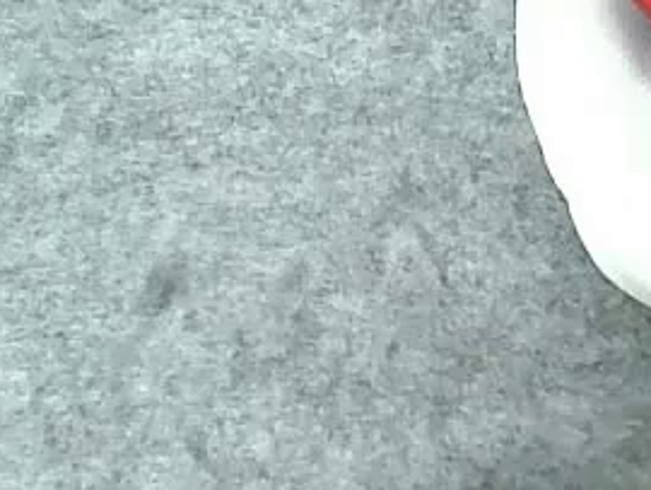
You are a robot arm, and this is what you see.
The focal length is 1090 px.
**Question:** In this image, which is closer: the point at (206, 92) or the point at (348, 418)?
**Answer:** The point at (348, 418).

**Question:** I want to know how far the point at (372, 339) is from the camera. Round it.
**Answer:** ~18 cm.

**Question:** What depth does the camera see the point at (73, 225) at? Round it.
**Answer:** ~19 cm.

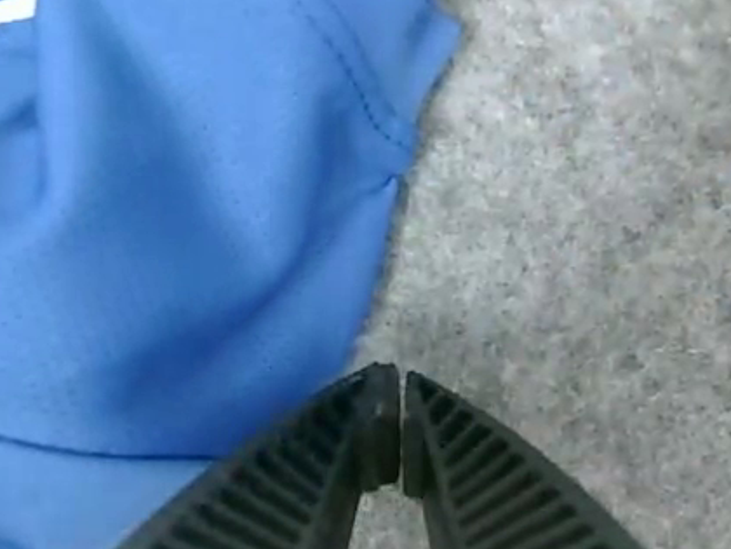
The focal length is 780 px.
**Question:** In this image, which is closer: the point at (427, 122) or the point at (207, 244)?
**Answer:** The point at (207, 244).

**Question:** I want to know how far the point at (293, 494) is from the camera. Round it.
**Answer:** ~10 cm.

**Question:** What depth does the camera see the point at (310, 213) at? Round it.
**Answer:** ~12 cm.

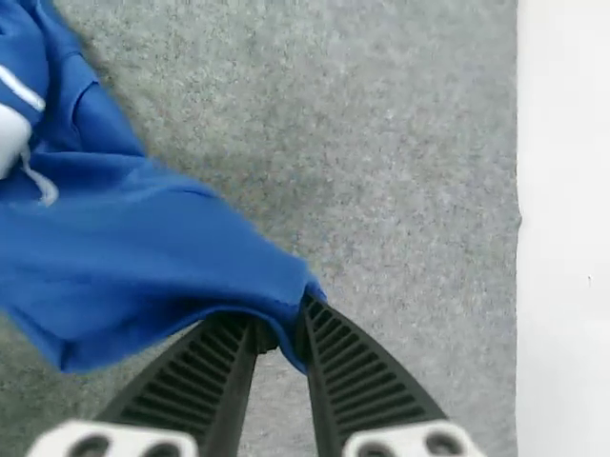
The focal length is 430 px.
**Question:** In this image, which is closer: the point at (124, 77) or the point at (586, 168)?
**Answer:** The point at (124, 77).

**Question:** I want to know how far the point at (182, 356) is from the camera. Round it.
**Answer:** ~10 cm.

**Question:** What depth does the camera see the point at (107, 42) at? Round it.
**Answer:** ~27 cm.

